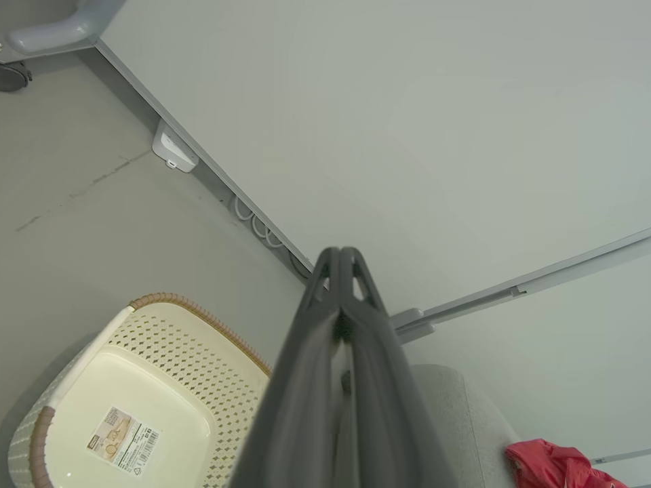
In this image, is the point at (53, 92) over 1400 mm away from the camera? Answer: No
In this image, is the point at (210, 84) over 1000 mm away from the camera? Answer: No
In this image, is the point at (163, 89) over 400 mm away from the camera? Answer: Yes
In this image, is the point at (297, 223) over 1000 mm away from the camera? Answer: No
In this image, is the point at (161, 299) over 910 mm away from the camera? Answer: No
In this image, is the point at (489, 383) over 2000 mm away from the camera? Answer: No
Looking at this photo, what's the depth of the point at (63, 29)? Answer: 543 mm
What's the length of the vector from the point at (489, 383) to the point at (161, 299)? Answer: 1096 mm
